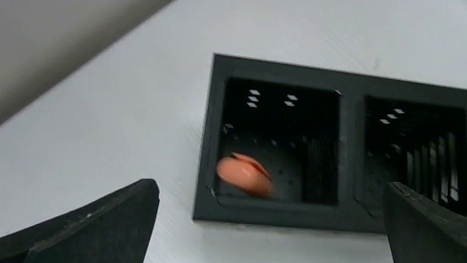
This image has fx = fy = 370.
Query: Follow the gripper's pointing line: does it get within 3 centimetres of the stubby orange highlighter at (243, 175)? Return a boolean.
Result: False
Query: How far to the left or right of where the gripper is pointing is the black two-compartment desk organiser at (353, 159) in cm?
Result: 5.0 centimetres right.
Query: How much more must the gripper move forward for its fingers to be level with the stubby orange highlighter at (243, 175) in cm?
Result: 4.4 centimetres.
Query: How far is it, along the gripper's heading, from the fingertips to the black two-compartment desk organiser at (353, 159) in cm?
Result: 6.2 centimetres.
